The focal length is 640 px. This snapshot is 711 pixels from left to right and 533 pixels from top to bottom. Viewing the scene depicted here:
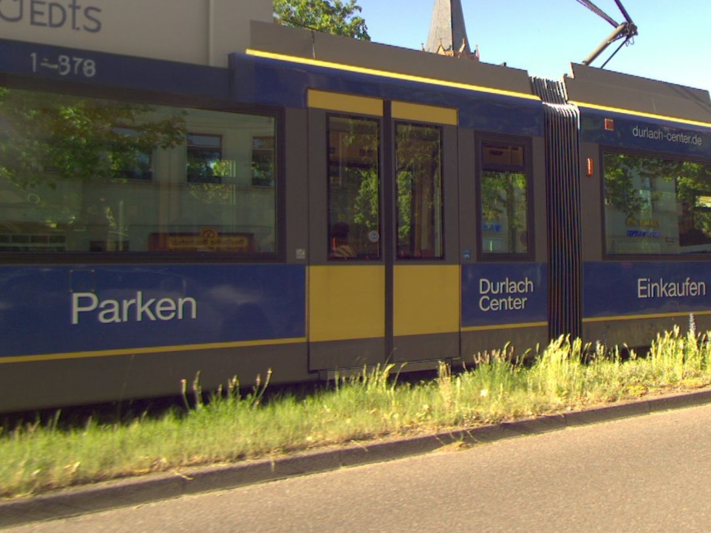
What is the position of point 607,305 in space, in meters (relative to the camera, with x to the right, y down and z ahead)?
(2.87, 0.44, 7.03)

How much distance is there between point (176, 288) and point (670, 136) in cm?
598

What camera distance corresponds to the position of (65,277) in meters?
4.86

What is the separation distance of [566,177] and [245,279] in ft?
12.0

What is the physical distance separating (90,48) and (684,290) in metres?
6.78

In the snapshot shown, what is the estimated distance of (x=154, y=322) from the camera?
5.09 metres

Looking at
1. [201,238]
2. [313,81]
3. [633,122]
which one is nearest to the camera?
[201,238]

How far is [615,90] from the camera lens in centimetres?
737

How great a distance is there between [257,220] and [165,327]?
1.06 metres

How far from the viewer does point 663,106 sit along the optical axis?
764 cm

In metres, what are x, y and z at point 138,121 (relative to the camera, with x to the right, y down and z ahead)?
(-2.32, -1.52, 7.22)

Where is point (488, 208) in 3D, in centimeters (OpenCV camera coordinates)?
(133, -55, 629)

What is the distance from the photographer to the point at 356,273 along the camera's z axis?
580 centimetres

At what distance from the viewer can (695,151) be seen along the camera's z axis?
7568 mm

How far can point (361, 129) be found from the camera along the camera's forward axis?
8.17 metres

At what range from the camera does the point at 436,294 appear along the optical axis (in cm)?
611

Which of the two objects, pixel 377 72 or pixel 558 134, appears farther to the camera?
pixel 558 134

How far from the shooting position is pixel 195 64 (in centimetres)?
519

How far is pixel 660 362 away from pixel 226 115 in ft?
16.0

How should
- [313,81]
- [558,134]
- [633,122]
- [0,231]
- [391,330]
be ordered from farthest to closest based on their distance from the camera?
[633,122], [558,134], [391,330], [313,81], [0,231]

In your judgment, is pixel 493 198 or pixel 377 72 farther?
pixel 493 198

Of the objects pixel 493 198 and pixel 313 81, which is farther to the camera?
pixel 493 198

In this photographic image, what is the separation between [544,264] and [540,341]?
0.95 m
